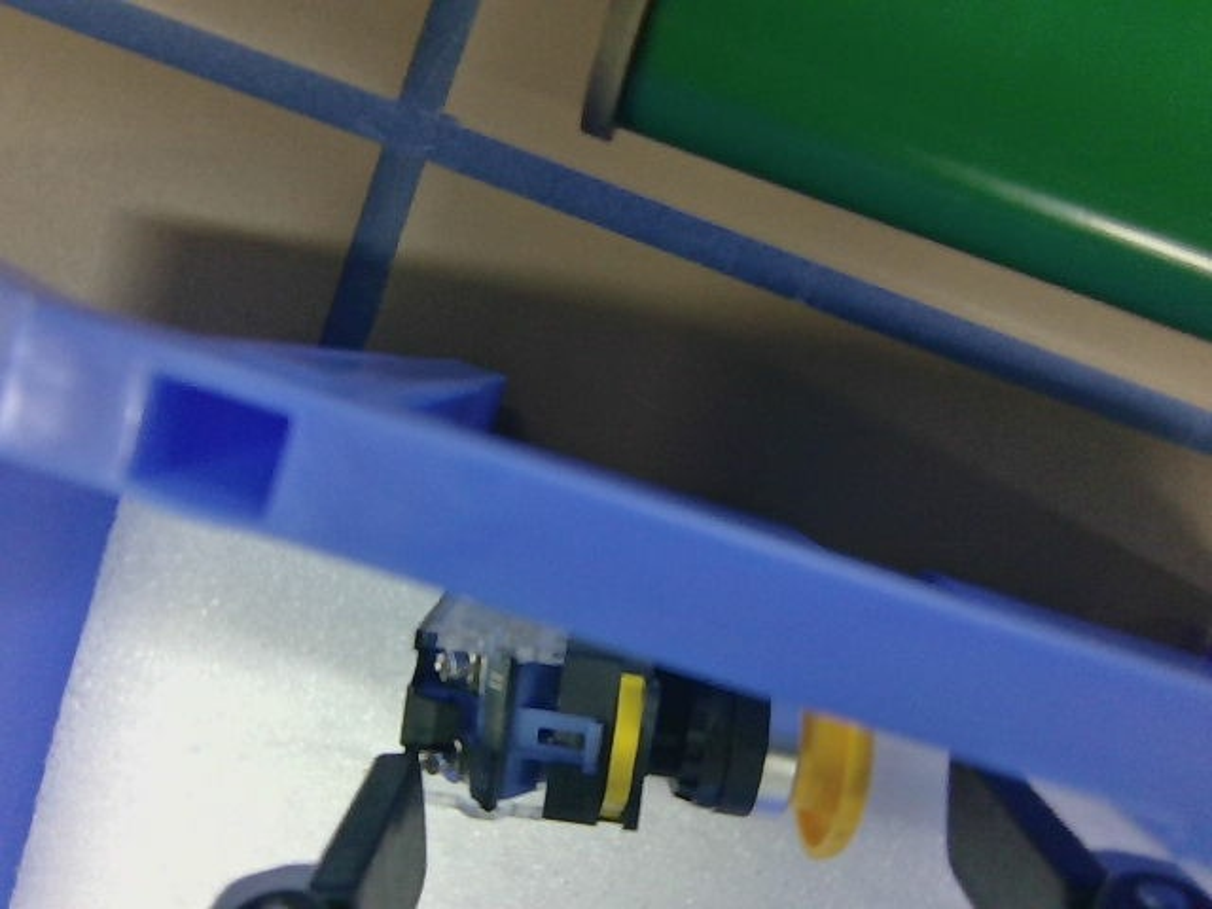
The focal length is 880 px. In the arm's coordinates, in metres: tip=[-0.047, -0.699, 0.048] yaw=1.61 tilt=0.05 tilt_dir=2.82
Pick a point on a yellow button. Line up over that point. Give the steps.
Yellow button: at (606, 730)
Where the gripper would land: (679, 772)
Error right in the picture ~ -0.013 m
Error up in the picture ~ 0.014 m
Picture right, in the arm's axes = (cos(yaw), sin(yaw)) = (cos(1.61), sin(1.61)) = (-0.039, 0.999)
Picture up, in the arm's axes = (-sin(yaw), cos(yaw)) = (-0.999, -0.039)
Move = error right * picture right + error up * picture up = -0.013 * (-0.039, 0.999) + 0.014 * (-0.999, -0.039) = (-0.013, -0.014) m
Target = tip + move = (-0.047, -0.699) + (-0.013, -0.014) = (-0.060, -0.713) m
Length of the move = sqrt((-0.013)**2 + (-0.014)**2) = 0.019 m
Lined up before moving (within 0.02 m)? 0.019 < 0.02, so yes
